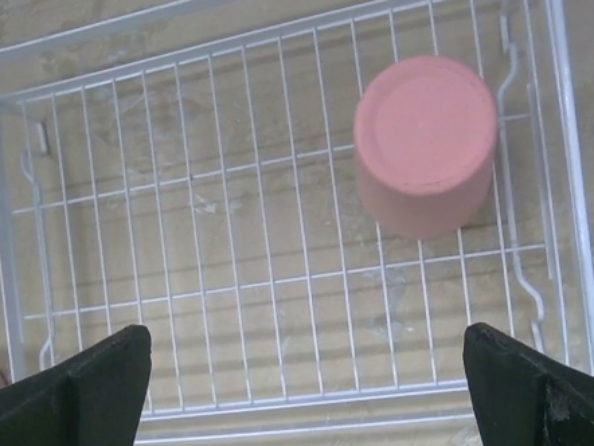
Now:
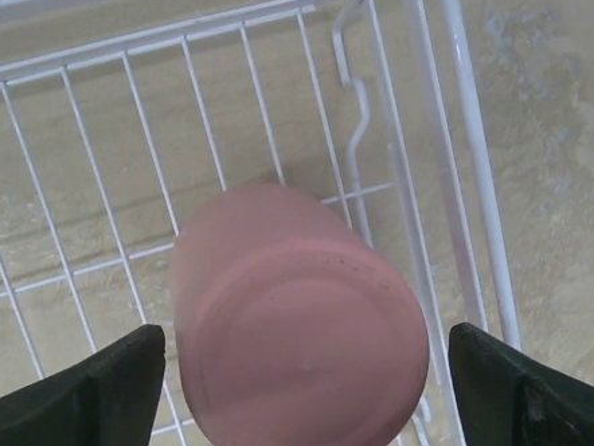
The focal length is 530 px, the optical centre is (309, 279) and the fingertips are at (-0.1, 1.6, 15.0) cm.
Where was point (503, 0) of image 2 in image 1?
out of view
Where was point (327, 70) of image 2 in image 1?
[493, 44]
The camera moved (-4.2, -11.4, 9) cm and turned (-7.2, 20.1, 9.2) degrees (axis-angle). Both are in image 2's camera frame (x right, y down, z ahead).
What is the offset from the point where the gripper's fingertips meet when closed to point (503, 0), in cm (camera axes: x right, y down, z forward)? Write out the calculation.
Same point in image 1: out of view, so can't triangulate
Depth ≈ 29.1 cm
Right of the camera ≈ 10.8 cm
Down from the camera ≈ -15.6 cm
From the fingertips = (right, down, depth) - fingertips = (10.8, -15.6, 29.1) - (-0.1, 1.6, 15.0) = (10.9, -17.2, 14.1) cm
If I closed now, would that point be between the fingertips? no
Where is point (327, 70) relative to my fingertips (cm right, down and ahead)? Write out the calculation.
Same point in image 1: (493, 44)
Lens distortion: small
With the camera's turn undone = (493, 44) rotated by (7.2, -20.1, -9.2) degrees = (261, -40)
Shift in y = -40 - 70 = -110 px
Pixels from centre = -40 - 279 = -319 px
Depth = (focal length × move down - pixels from centre × move ahead) / shift = (530 × (-11.4) - (-319) × 9) / (-110) = (-6042 - (-2871)) / (-110) = -3171 / (-110) = 28.8 cm
Right of the camera ≈ 0.9 cm
Down from the camera ≈ -11.5 cm
From the fingertips = (right, down, depth) - fingertips = (0.9, -11.5, 28.8) - (-0.1, 1.6, 15.0) = (1.0, -13.1, 13.8) cm
If I closed now, would that point be between the fingertips? no
